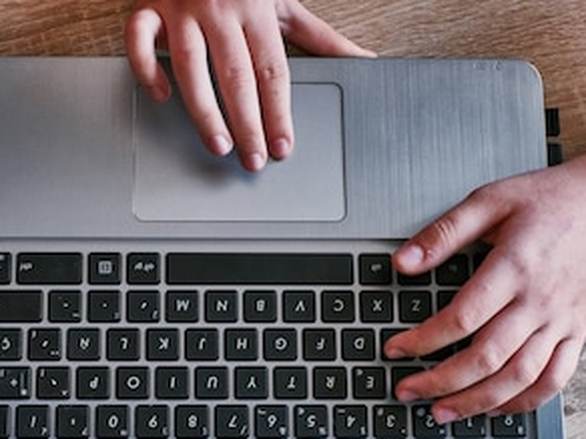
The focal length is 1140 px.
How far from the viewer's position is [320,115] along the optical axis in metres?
0.63

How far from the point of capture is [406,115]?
2.07ft

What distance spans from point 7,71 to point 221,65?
116mm

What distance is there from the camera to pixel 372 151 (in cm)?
62

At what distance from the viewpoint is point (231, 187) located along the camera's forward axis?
607 mm

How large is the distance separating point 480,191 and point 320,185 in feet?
0.28

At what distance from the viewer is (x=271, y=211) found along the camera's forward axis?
61 centimetres

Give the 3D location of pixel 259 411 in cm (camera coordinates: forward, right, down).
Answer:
(58, -2, 10)

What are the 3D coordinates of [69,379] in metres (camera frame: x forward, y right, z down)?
(0.57, -0.11, 0.08)

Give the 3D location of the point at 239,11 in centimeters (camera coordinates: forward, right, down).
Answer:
(63, -3, -11)

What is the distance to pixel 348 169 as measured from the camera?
618 mm

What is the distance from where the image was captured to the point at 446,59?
0.64 meters

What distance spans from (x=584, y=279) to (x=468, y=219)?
72 mm

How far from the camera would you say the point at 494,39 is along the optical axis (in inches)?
26.6

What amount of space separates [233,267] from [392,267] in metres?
0.08

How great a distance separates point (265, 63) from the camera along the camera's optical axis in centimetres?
62

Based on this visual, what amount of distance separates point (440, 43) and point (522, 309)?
168mm

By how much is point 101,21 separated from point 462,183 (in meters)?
0.23
